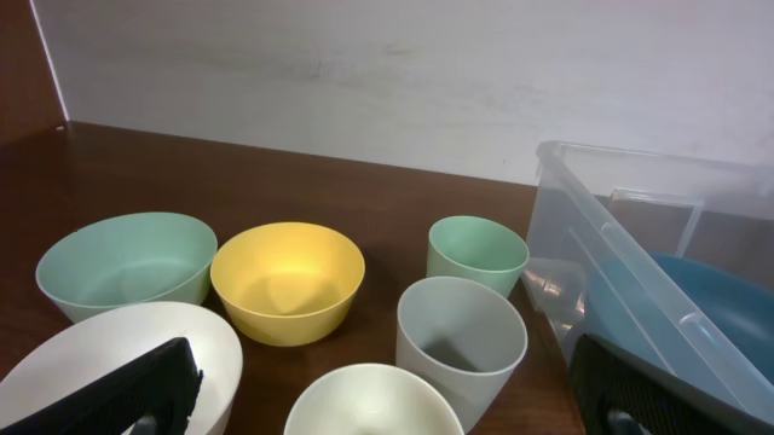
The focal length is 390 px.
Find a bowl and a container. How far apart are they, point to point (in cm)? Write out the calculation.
Bowl: at (288, 266), depth: about 36.9 cm
Container: at (633, 206), depth: about 39.3 cm
Difference across the image: about 34.6 cm
Depth difference = 39.3 - 36.9 = 2.4 cm
Total distance = sqrt(difference across the image^2 + depth difference^2) = sqrt(34.6^2 + 2.4^2) = 34.7 cm
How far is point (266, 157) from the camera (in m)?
0.599
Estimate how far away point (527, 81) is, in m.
0.544
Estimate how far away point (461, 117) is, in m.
0.578
